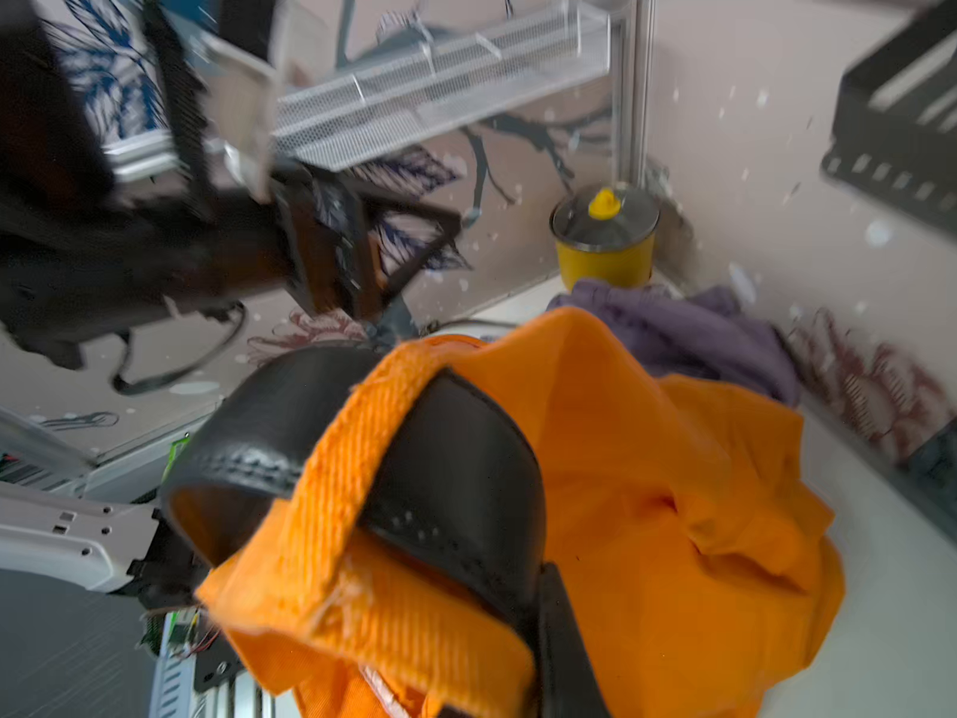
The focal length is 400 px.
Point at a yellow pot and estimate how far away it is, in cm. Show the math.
Position in the image: (603, 222)
Endpoints: (555, 236), (654, 235)
Size in the image = √((654 − 555)² + (236 − 235)²) = 99 px
Real size ≈ 14.9 cm
Depth = focal length × real size / size in the image = 400 × 14.9 / 99 = 60.2 cm
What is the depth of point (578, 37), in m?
0.524
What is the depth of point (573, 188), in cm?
73.3
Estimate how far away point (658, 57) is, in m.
0.588
